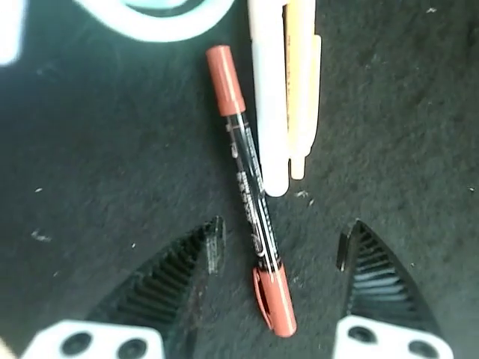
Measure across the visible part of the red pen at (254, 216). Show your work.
True size ≈ 14.9 cm
Opposite edges: (214, 46), (283, 337)
Apparent size = √((283 − 214)² + (337 − 46)²) = 299 px
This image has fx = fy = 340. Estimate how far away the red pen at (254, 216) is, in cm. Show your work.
Distance = focal length × true size ÷ apparent size = 340 × 14.9 ÷ 299 = 16.9 cm
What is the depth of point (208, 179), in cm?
16.0
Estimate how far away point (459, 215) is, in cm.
19.9
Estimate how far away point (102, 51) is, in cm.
13.6
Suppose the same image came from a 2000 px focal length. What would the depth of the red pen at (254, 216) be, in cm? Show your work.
Distance = focal length × true size ÷ apparent size = 2000 × 14.9 ÷ 299 = 99.7 cm
